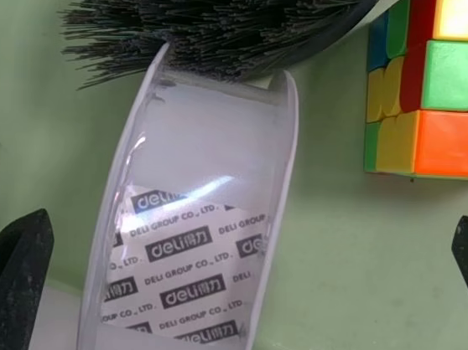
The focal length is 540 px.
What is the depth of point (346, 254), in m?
0.212
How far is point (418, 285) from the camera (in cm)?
21.4
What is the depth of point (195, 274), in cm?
11.4
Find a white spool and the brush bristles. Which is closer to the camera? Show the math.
White spool: pixel (182, 262), depth ~ 11.3 cm
Brush bristles: pixel (216, 2), depth ~ 13.5 cm
Compare the depths: 11.3 < 13.5
Closer to the camera: white spool
